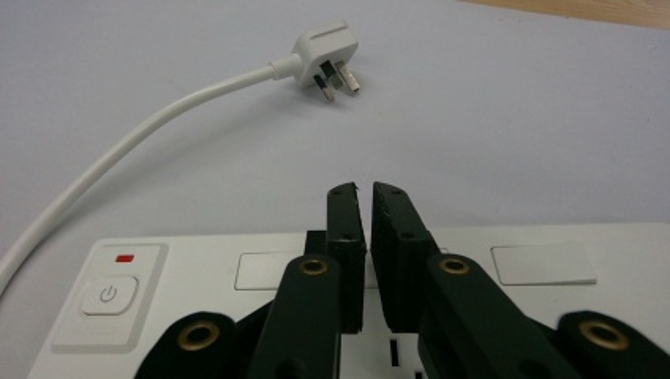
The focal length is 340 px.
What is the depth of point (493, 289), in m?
0.062
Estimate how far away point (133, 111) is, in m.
0.221
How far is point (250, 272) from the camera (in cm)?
11.9
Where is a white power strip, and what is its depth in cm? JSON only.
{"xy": [152, 280], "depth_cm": 12.0}
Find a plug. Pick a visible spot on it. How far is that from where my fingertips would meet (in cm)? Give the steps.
Where the fingertips would meet: pixel (361, 209), depth ≈ 11.2 cm
Plug: pixel (326, 45), depth ≈ 18.8 cm
Forward = object depth - fingertip depth = 18.8 - 11.2 = 7.6 cm
Right of the fingertips ≈ -1.3 cm
Down from the fingertips ≈ -8.6 cm
Straight-line distance = √(forward² + right² + down²) = √(7.6² + (-1.3)² + (-8.6)²) = 11.6 cm
